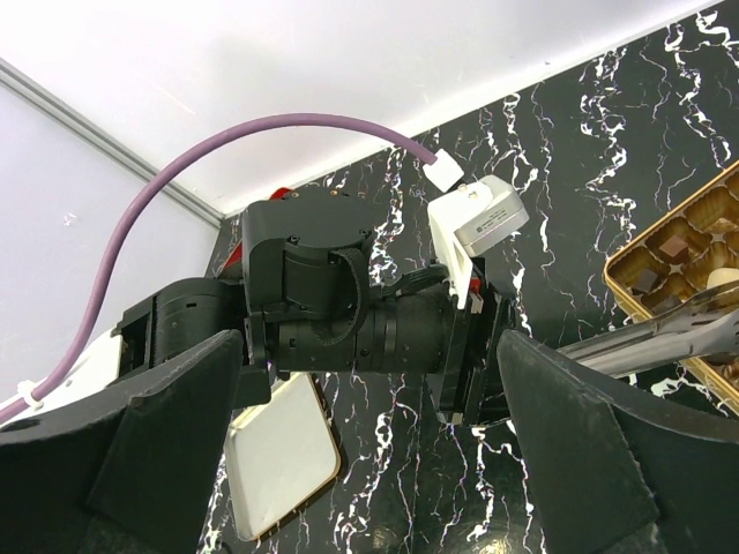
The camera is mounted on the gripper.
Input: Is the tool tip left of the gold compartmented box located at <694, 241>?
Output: Yes
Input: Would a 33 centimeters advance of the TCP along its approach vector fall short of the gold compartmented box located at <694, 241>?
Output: No
